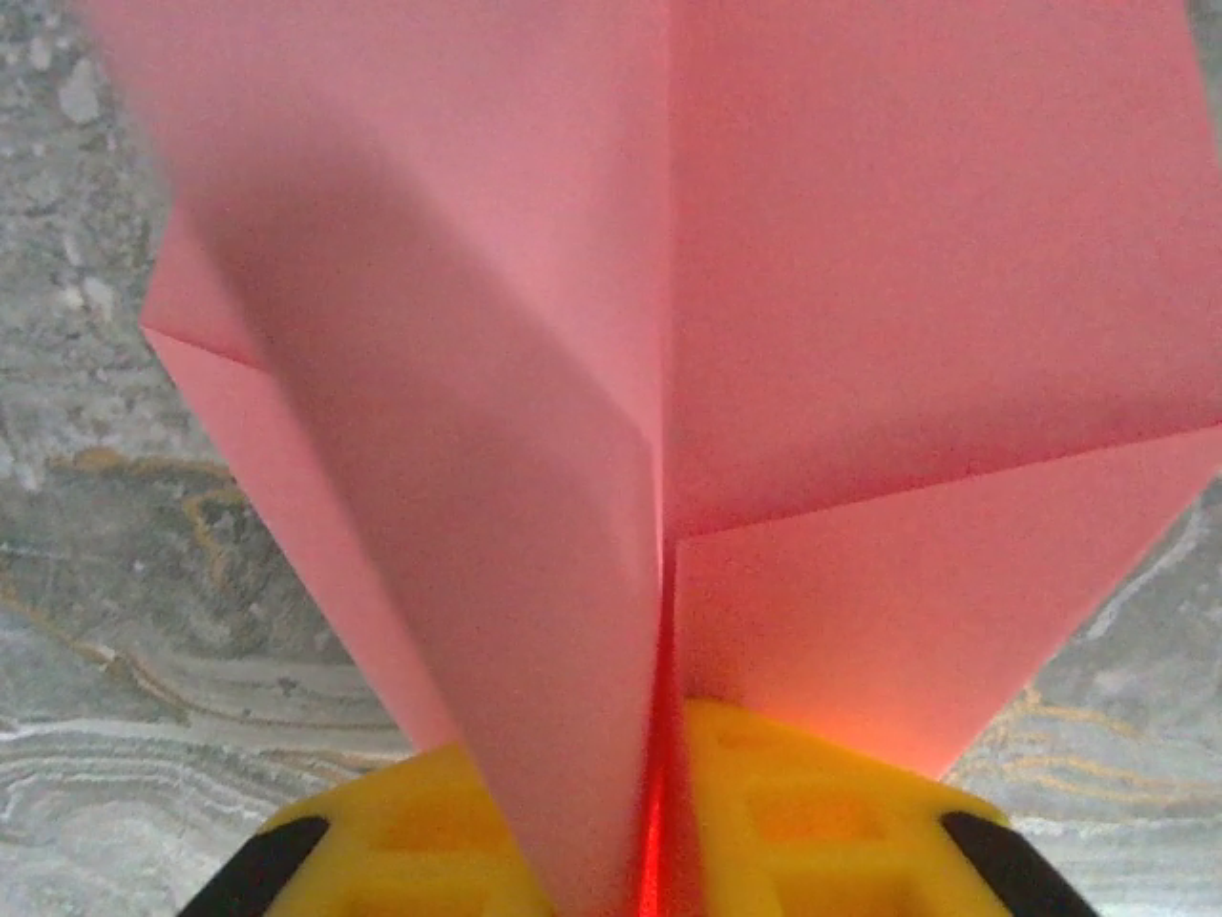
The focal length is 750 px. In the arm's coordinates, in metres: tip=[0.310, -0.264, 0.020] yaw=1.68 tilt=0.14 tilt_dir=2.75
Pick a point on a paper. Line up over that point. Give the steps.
Paper: at (541, 291)
Where the gripper would land: (630, 741)
Gap right in the picture ~ -0.009 m
Gap up in the picture ~ 0.054 m
Picture right, in the arm's axes = (cos(yaw), sin(yaw)) = (cos(1.68), sin(1.68)) = (-0.109, 0.994)
Picture up, in the arm's axes = (-sin(yaw), cos(yaw)) = (-0.994, -0.109)
Move = gap right * picture right + gap up * picture up = -0.009 * (-0.109, 0.994) + 0.054 * (-0.994, -0.109) = (-0.053, -0.015) m
Target = tip + move = (0.310, -0.264) + (-0.053, -0.015) = (0.257, -0.279) m
Distance to move = sqrt((-0.053)**2 + (-0.015)**2) = 0.055 m
Already lined up (within 0.02 m)? 0.055 >= 0.02, so no
